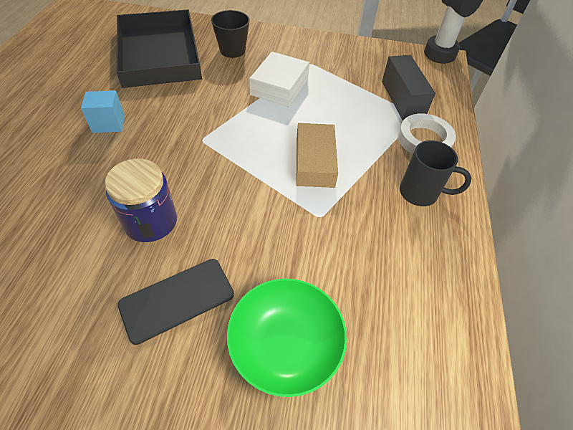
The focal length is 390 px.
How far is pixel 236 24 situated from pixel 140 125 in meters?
0.374

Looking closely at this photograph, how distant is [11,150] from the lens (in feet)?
2.484

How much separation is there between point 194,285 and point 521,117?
2.561ft

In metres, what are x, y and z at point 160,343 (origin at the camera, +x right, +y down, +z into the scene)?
(-0.176, 0.180, 0.550)

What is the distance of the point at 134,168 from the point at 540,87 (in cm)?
80.5

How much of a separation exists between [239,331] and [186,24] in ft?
2.845

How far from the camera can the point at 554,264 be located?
0.655 meters

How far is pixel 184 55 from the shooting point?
3.171 feet

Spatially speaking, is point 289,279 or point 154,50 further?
point 154,50

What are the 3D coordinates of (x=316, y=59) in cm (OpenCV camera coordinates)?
(7.6, -38.9, 98.5)

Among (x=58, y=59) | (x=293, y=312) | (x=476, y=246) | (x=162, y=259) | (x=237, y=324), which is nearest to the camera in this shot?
(x=237, y=324)

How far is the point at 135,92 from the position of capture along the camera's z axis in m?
0.879

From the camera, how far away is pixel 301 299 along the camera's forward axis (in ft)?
1.898

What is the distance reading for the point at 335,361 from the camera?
1.687 ft

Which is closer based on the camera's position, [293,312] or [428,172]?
[293,312]

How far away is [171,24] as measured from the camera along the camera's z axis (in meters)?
1.044

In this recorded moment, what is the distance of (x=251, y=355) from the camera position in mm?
536
